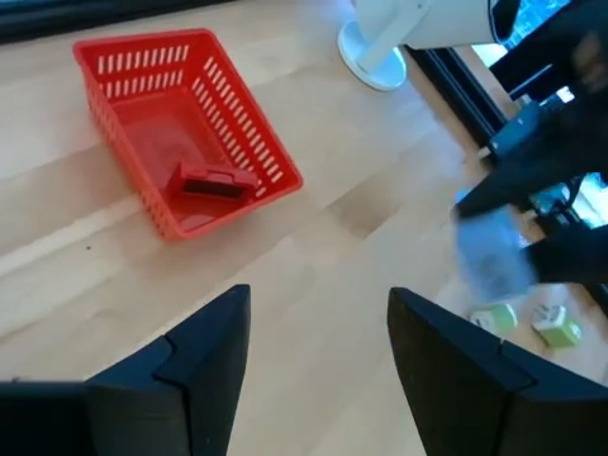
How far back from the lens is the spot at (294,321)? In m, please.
0.333

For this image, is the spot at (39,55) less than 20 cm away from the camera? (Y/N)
N.

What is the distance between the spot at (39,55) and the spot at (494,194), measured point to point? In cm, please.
33.5

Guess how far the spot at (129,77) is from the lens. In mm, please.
310

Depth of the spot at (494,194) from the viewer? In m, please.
0.223

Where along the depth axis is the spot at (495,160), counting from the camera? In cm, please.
56.8

